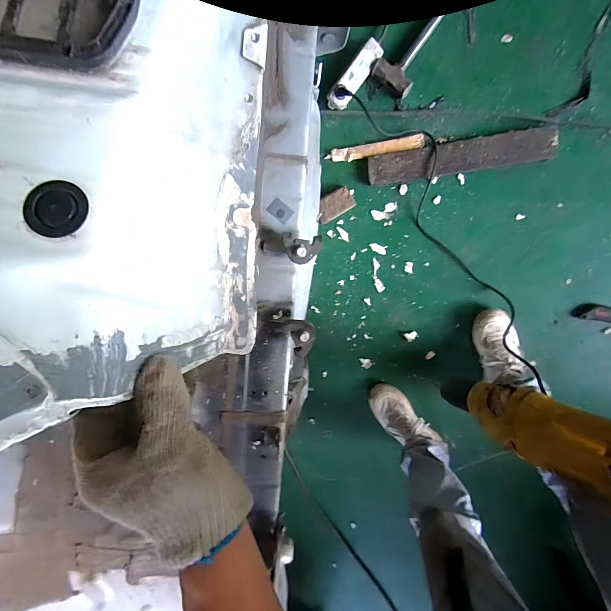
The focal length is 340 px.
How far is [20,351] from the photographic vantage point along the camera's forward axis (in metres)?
0.179

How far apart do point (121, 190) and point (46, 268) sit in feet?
0.206

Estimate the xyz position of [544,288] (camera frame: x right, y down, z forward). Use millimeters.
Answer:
(658, -47, 930)

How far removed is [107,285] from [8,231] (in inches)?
2.13

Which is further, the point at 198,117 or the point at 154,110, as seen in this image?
the point at 198,117

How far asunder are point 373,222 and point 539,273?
47.9 centimetres

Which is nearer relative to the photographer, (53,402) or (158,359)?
(53,402)

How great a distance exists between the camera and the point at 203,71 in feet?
0.842

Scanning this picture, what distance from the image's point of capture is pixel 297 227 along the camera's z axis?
0.515 m

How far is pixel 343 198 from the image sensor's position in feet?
3.126

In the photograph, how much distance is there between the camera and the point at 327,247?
100.4 centimetres

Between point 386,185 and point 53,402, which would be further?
point 386,185

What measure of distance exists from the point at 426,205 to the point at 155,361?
0.908 m

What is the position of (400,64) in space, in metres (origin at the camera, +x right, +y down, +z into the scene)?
(0.254, -0.641, 0.897)

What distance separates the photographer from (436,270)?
3.146 feet

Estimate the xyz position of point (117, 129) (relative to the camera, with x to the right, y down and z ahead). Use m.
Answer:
(-0.111, -0.104, 0.200)

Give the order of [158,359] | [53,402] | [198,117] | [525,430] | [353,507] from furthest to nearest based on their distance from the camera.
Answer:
[353,507], [525,430], [198,117], [158,359], [53,402]

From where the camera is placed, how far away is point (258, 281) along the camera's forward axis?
510 millimetres

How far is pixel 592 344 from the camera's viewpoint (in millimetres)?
930

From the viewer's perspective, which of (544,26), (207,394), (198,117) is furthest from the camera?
(544,26)

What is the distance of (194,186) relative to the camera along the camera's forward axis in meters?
0.266

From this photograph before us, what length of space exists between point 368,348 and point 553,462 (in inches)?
28.11

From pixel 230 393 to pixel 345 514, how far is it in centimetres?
84.5
